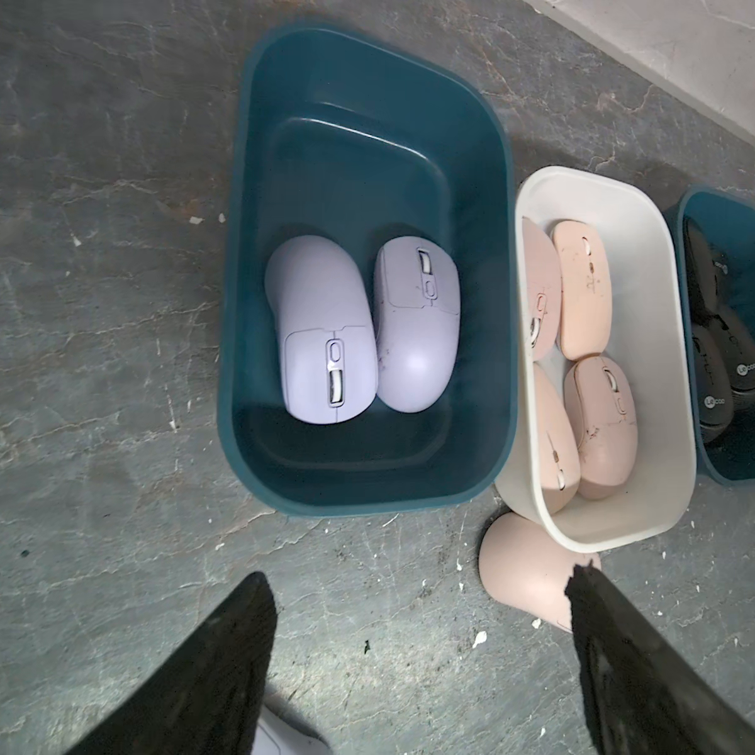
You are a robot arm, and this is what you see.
To center on the mouse at pixel (314,279), the arm must translate left.
To be in line with the teal plastic box at pixel (372,148), the fingertips should slide 36 mm to the left.
From where the picture was taken, the teal plastic box at pixel (372,148) is about 301 mm away.
Along the gripper's pointing direction, the mouse at pixel (314,279) lies ahead of the fingertips by 176 mm.
